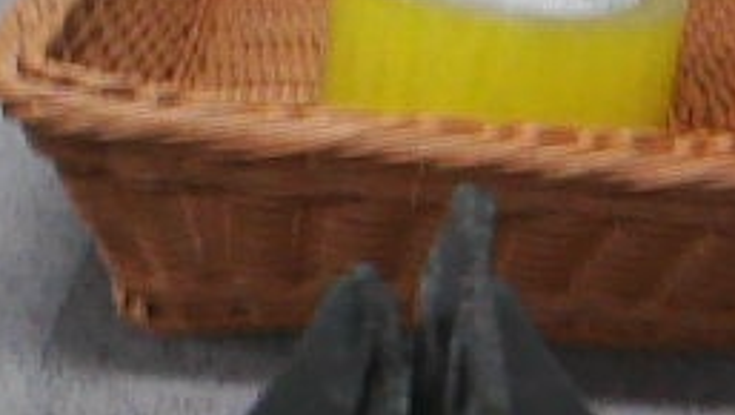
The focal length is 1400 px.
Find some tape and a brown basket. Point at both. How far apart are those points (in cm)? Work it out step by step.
Tape: pixel (501, 30), depth ≈ 38.8 cm
Brown basket: pixel (636, 238), depth ≈ 31.6 cm
Difference in the image plane ≈ 5.5 cm
Depth difference = 38.8 - 31.6 = 7.2 cm
Distance = sqrt(difference in the image plane^2 + depth difference^2) = sqrt(5.5^2 + 7.2^2) = 9.1 cm
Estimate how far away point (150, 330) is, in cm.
33.7
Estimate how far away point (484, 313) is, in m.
0.107
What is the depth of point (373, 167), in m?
0.298
